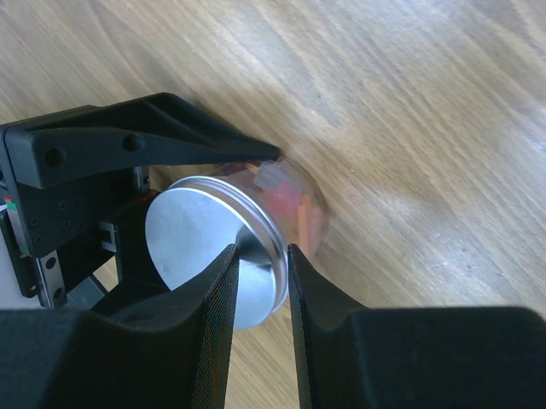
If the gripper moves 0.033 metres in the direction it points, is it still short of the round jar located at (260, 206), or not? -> no
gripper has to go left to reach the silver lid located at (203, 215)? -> yes
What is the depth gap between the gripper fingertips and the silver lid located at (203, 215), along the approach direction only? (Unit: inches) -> around 0.6 inches
